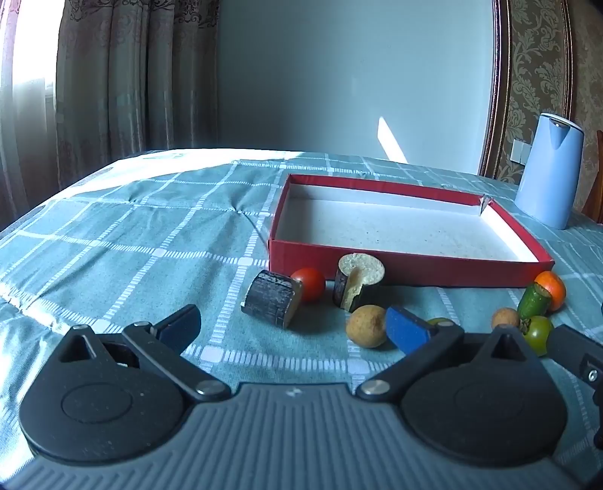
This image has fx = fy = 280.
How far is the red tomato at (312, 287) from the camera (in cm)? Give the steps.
True size ≈ 2.6 cm
Endpoints: (303, 267), (318, 299)
Size in the image = √((318 - 303)² + (299 - 267)²) = 35 px
Depth = focal length · true size / size in the image = 280 · 2.6 / 35 = 20.8 cm
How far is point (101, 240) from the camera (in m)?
0.256
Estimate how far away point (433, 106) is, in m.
0.918
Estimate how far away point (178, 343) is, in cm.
10.2
